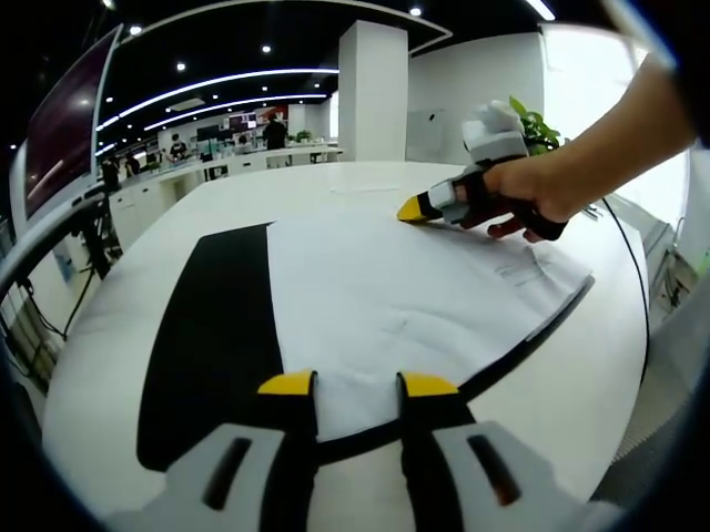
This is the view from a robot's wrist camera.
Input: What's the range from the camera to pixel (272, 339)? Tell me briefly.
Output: 14.3 centimeters, roughly.
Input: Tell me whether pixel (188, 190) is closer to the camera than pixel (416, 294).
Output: no
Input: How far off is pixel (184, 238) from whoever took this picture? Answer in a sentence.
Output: It's roughly 29.6 centimeters from the lens.
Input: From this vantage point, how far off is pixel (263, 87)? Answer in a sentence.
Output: I'd estimate 449.4 centimeters.
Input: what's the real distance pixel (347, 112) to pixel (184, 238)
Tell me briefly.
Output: 285.0 centimeters or so.
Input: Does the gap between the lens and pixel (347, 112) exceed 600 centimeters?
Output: no
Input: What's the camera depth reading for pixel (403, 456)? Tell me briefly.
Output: 7.9 centimeters.
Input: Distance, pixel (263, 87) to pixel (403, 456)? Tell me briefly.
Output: About 704.0 centimeters, straight-line.
